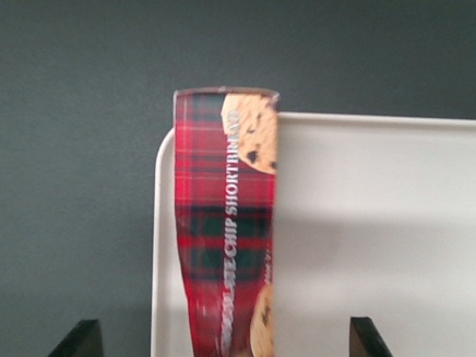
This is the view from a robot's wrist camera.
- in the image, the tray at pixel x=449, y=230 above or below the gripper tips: Above.
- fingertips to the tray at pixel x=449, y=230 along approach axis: 9.1cm.
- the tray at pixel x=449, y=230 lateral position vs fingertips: 12.9cm right.
